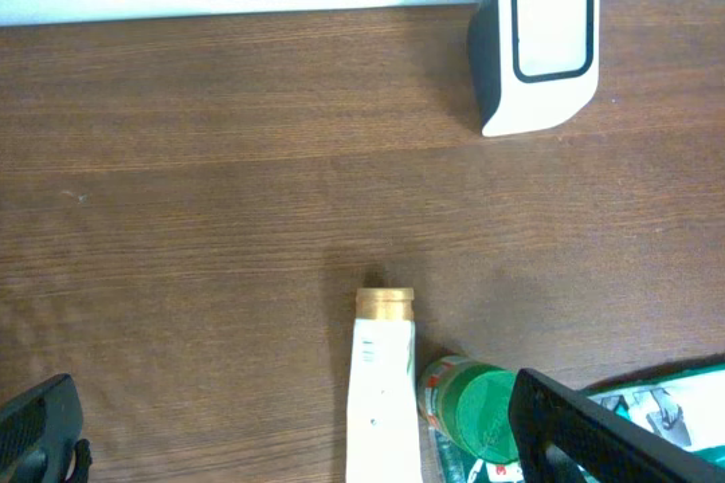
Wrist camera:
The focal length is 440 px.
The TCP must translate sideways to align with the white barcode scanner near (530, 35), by 8 in right.
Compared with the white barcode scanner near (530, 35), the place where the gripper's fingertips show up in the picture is lower.
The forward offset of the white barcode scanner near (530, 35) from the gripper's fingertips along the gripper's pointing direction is 13 in.
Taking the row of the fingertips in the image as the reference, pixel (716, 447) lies below it.
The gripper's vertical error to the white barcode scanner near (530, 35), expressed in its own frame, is 3 in up.
